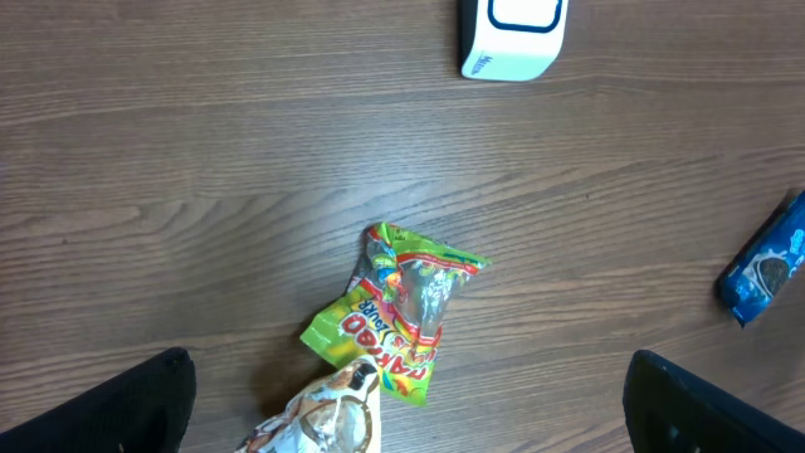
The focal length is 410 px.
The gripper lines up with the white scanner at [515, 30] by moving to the right.
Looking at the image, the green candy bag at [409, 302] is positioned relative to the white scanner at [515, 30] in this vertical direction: down.
